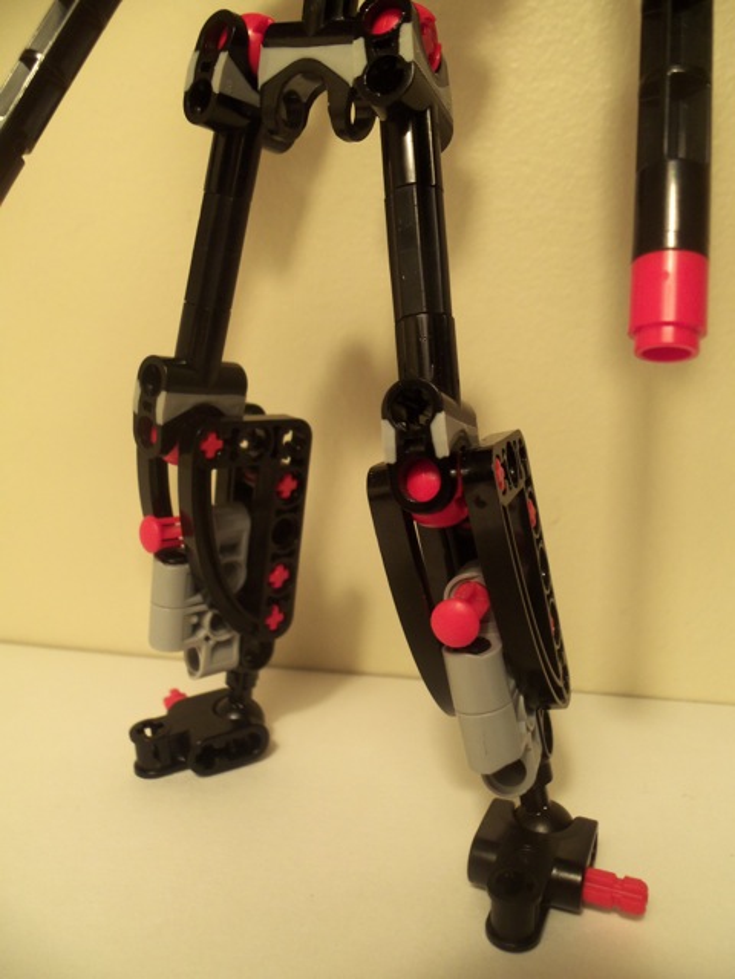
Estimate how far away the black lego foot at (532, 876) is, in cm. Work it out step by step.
Edge pixels: (510, 802), (511, 953)
True size ≈ 2.2 cm
Size in pixels = √((511 - 510)² + (953 - 802)²) = 151 px
Focal length ≈ 820 px
Distance from the camera = focal length · true size / size in pixels = 820 · 2.2 / 151 = 11.9 cm
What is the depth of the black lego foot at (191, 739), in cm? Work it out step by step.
Edge pixels: (134, 763), (269, 732)
True size ≈ 2.7 cm
Size in pixels = √((269 - 134)² + (763 - 732)²) = 139 px
Distance from the camera = focal length · true size / size in pixels = 820 · 2.7 / 139 = 15.9 cm
